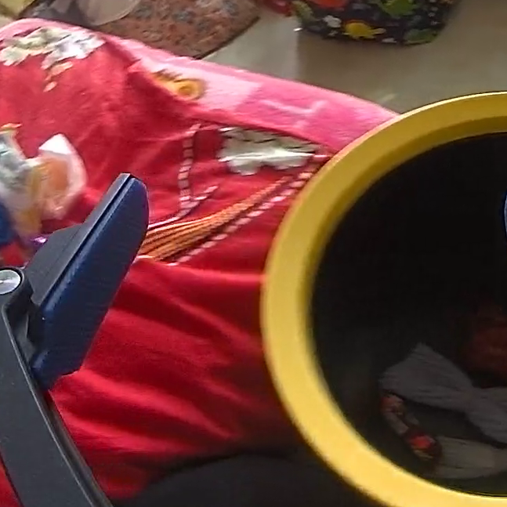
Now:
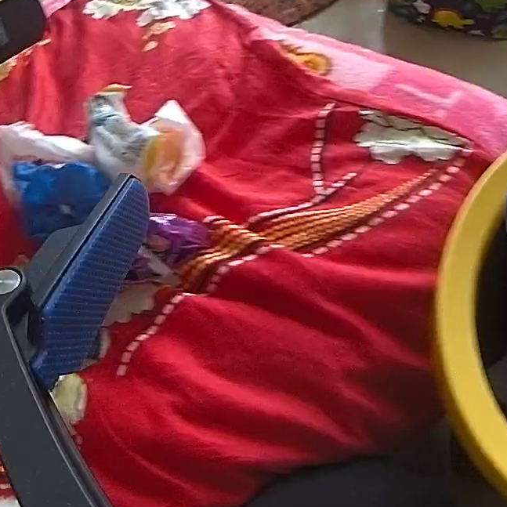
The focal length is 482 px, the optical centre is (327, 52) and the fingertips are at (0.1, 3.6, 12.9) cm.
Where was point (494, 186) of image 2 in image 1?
[326, 187]
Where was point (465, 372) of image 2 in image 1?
[290, 367]
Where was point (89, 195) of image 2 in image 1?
out of view
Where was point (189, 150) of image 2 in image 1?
[73, 178]
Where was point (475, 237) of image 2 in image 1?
[304, 237]
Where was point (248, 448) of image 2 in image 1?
[131, 440]
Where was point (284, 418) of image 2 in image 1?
[156, 411]
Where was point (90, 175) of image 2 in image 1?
out of view
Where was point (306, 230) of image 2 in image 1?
[172, 241]
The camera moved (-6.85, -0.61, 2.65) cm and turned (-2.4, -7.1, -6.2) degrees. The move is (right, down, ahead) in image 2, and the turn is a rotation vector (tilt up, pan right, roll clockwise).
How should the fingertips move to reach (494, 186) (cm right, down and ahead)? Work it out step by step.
Match in image 1: (326, 187)
Lens distortion: too large to triangulate
Estimated depth ≈ 25.2 cm
Right of the camera ≈ 9.3 cm
Down from the camera ≈ 7.5 cm
Offset = (right, down, depth) − fingertips = (9.3, 7.5, 25.2) − (0.1, 3.6, 12.9) = (9.2, 3.9, 12.3) cm
Between the fingers? no
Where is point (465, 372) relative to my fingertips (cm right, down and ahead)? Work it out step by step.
Match in image 1: (290, 367)
Lens distortion: too large to triangulate
Estimated depth ≈ 16.8 cm
Right of the camera ≈ 6.0 cm
Down from the camera ≈ 13.8 cm
Offset = (right, down, depth) − fingertips = (6.0, 13.8, 16.8) − (0.1, 3.6, 12.9) = (5.9, 10.2, 3.9) cm
Between the fingers? no
